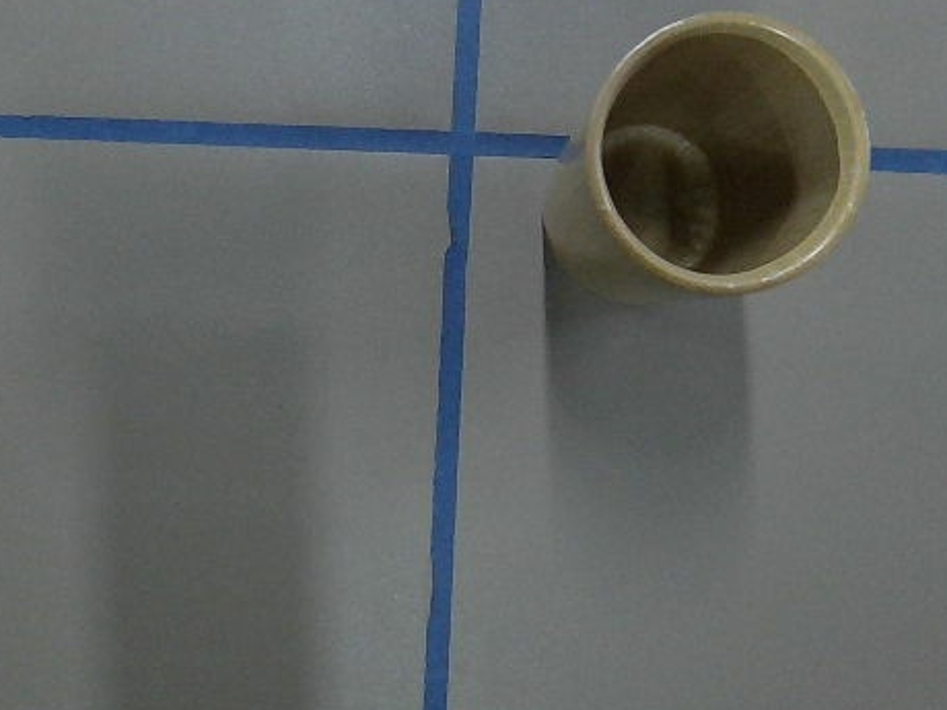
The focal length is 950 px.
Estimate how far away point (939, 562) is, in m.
0.406
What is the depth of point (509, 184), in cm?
41.0
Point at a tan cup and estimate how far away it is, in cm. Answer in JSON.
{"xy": [713, 171], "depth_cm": 40.0}
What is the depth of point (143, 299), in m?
0.413
